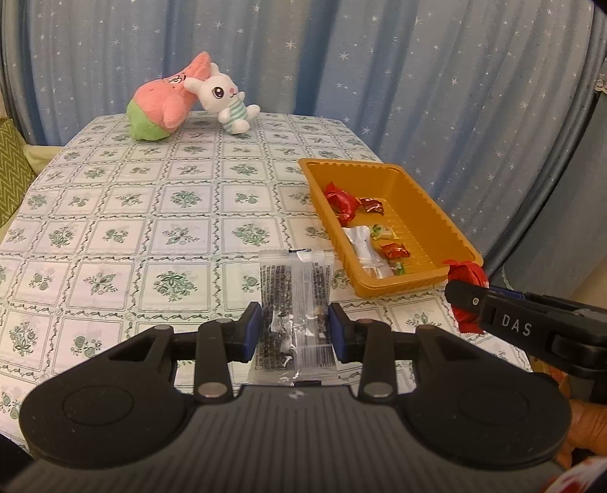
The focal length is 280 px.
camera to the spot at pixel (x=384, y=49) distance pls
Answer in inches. 29.1
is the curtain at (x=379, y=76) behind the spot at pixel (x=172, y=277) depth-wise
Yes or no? Yes
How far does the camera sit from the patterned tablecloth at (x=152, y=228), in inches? 14.6
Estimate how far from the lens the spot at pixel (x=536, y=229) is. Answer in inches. 35.9
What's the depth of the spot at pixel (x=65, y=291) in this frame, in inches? 10.4
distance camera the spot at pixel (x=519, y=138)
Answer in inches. 33.6
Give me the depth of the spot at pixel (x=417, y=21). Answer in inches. 25.5
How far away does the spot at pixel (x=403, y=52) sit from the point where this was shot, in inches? 29.2
